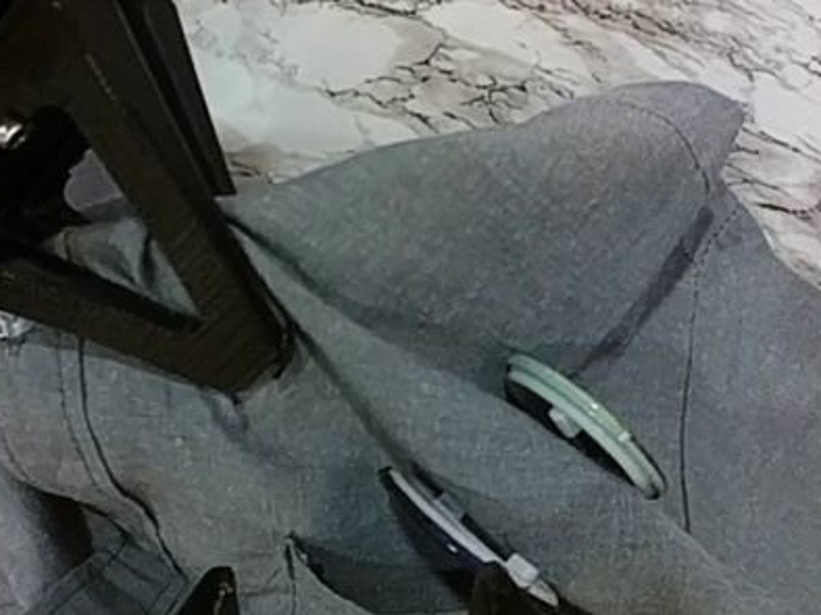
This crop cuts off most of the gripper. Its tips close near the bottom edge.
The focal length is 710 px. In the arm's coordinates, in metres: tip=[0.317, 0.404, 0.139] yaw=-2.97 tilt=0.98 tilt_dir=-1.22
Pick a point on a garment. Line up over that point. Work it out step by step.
Garment: pixel (61, 484)
Where the gripper would land: (431, 597)
Gap right in the image ≈ -0.086 m
Gap up in the image ≈ 0.025 m
Image right, in the arm's axes = (cos(yaw), sin(yaw)) = (cos(-2.97), sin(-2.97)) = (-0.985, -0.171)
Image up, in the arm's axes = (-sin(yaw), cos(yaw)) = (0.171, -0.985)
Move = gap right × image right + gap up × image up = -0.086 × (-0.985, -0.171) + 0.025 × (0.171, -0.985) = (0.089, -0.010) m
Goal = tip + move = (0.317, 0.404) + (0.089, -0.010) = (0.406, 0.394) m
Distance to move = √(0.089² + (-0.010)²) = 0.090 m
Lined up before moving (within 0.02 m)? 0.090 ≥ 0.02, so no
